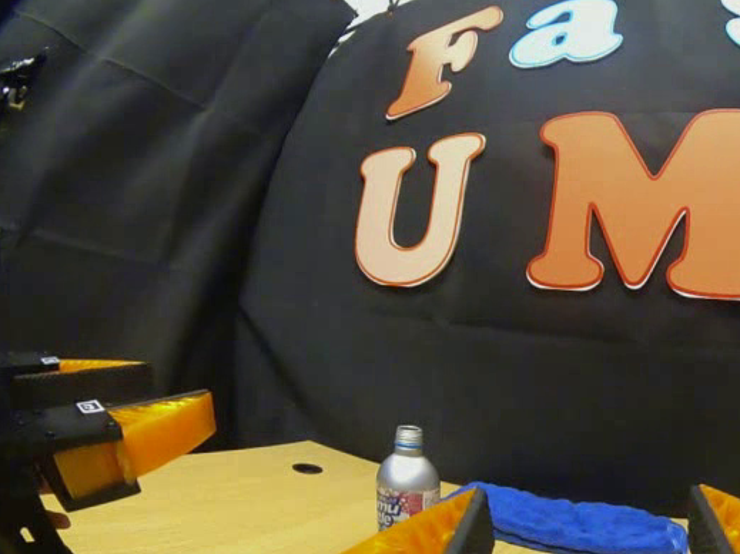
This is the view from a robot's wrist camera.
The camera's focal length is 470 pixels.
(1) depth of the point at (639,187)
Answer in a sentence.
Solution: Its depth is about 54.4 cm.
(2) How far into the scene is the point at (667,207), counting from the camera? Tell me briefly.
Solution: 50.9 cm, roughly.
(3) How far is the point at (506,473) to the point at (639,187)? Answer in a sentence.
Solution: It's about 54.9 cm.
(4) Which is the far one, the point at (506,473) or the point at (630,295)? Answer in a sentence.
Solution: The point at (506,473) is further away.
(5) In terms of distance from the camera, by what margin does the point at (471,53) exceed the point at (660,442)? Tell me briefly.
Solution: 40.8 cm behind.
